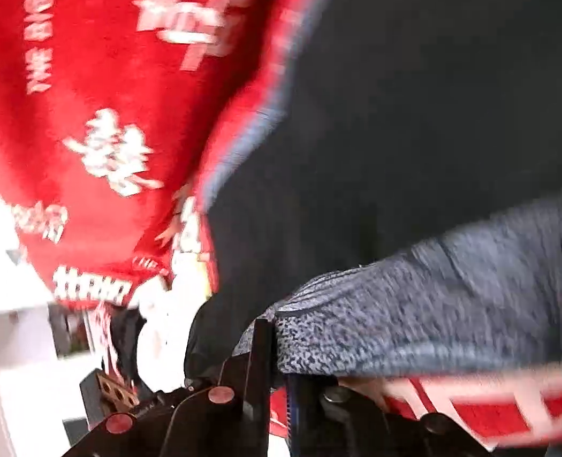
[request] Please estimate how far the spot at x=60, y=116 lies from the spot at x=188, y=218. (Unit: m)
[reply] About 0.346 m
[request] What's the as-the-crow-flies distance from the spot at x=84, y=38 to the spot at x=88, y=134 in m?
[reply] About 0.200 m
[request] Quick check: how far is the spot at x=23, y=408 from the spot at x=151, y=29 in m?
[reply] About 3.275 m
